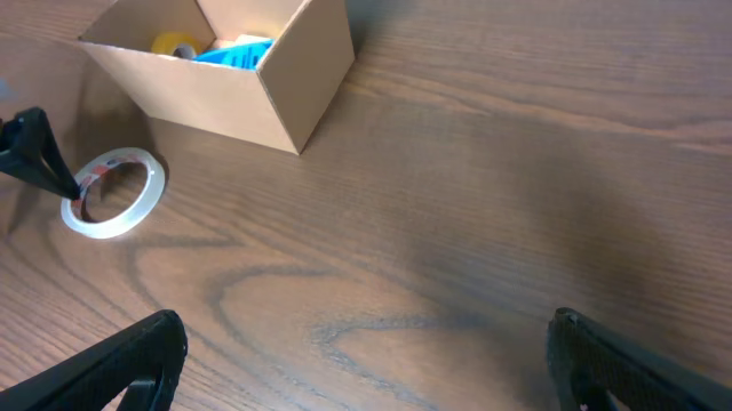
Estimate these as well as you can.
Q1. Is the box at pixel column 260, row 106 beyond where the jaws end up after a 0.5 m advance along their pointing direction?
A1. No

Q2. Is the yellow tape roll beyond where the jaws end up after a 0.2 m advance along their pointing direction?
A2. Yes

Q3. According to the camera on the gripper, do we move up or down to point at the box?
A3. Up

